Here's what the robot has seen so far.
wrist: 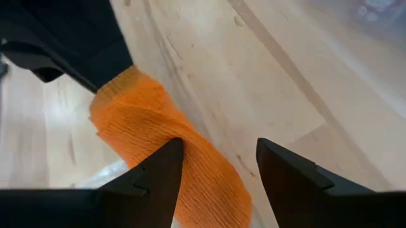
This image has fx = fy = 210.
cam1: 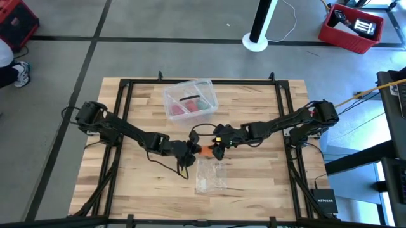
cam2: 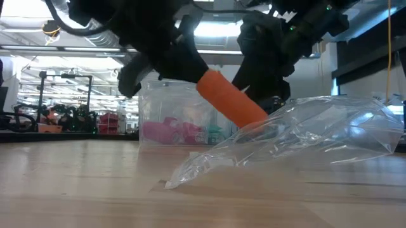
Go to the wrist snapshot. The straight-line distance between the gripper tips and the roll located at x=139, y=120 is 4.5 cm.
